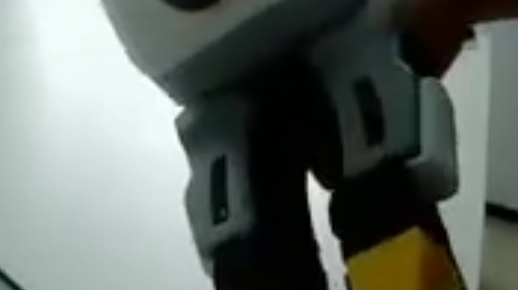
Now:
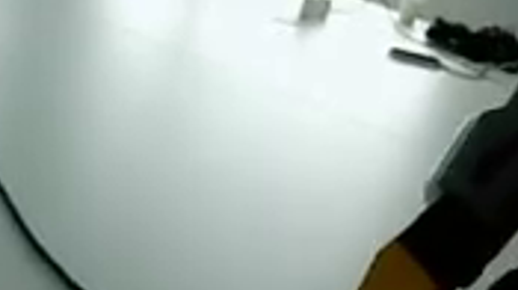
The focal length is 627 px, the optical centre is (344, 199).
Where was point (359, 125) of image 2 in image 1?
hidden
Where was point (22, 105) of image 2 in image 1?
out of view
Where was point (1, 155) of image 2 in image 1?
out of view
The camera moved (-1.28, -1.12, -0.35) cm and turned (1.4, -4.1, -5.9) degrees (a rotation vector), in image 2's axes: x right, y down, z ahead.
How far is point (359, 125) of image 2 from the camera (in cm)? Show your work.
Match in image 1: hidden, so can't triangulate
Depth ≈ 83.4 cm
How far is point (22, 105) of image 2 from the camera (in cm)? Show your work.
Match in image 1: out of view, so can't triangulate
Depth ≈ 59.4 cm
